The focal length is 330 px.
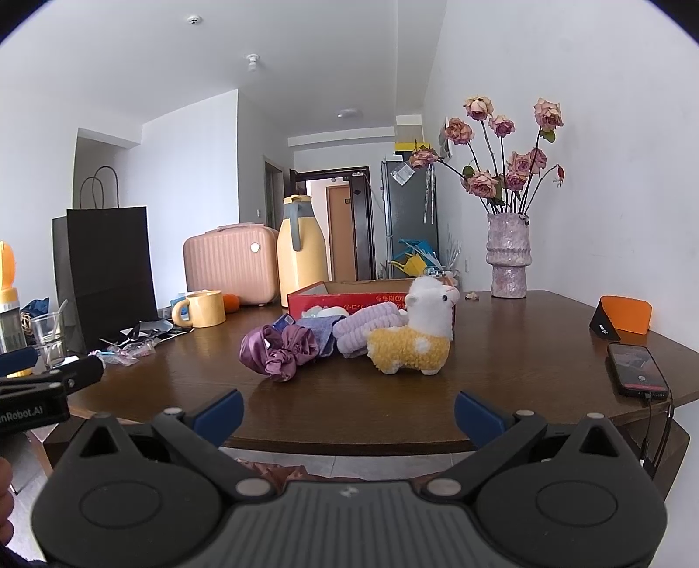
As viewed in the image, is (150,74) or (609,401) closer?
(609,401)

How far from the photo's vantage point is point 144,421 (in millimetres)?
296

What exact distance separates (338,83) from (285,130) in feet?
5.38

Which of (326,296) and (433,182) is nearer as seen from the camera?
(326,296)

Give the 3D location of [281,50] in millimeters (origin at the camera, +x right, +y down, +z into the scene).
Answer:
(-602, -2300, 2114)

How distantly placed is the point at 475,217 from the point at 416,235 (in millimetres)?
1559

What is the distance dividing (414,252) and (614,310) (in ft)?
8.81

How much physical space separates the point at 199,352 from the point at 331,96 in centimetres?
372.1

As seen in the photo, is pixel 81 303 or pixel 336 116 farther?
pixel 336 116

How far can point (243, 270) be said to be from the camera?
36.40 inches

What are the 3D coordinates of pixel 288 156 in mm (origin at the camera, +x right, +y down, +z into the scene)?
(-962, -2427, 4565)

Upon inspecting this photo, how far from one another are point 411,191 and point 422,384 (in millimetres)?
3264

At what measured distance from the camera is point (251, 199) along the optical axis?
3353 millimetres

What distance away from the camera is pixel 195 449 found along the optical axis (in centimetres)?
7.3

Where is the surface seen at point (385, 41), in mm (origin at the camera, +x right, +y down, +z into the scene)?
(296, -2317, 2043)

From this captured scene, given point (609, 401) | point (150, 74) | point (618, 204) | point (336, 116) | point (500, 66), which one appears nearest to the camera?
point (609, 401)

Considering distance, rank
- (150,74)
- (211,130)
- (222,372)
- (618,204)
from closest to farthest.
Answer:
(222,372) < (618,204) < (150,74) < (211,130)

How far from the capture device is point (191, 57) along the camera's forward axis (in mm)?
1909

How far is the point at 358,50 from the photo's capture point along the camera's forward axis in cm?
219.7

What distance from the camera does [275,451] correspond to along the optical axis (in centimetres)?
26.9

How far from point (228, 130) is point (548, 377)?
11.572 ft

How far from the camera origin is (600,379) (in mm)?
315

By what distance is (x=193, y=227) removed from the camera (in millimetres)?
3081
